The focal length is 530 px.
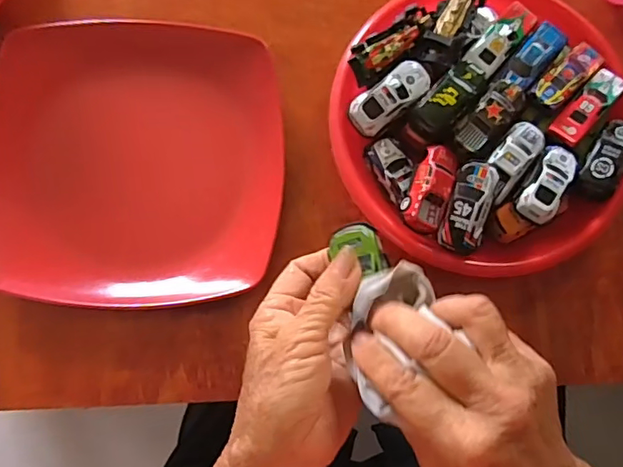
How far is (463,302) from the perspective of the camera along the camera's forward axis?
252mm

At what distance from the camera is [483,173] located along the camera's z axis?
355 mm

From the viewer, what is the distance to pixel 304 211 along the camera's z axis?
0.405m

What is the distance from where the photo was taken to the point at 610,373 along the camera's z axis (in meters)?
0.371

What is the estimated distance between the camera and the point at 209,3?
17.20 inches

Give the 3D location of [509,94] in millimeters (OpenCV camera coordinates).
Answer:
(141, -99, 373)

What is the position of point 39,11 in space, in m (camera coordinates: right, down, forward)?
(-0.209, -0.171, 0.440)

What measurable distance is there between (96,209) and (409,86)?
24.0cm

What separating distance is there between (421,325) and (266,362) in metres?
0.079

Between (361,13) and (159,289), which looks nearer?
(159,289)

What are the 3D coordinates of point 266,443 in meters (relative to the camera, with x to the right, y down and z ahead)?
(-0.021, 0.098, 0.245)

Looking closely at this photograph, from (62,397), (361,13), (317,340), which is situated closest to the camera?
(317,340)

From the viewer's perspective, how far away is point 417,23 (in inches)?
15.55

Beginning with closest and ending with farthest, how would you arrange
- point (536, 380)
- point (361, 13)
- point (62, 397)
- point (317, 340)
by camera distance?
point (536, 380)
point (317, 340)
point (62, 397)
point (361, 13)

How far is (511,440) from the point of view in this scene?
216 millimetres

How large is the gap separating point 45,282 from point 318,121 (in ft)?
0.736

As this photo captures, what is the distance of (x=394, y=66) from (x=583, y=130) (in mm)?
145

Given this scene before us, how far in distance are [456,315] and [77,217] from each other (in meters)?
0.275

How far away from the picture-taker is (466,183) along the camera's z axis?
359mm

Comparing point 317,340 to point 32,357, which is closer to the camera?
point 317,340

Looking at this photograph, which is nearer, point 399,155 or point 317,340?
point 317,340

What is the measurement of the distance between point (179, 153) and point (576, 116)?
0.965ft

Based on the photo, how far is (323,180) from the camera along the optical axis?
410 mm
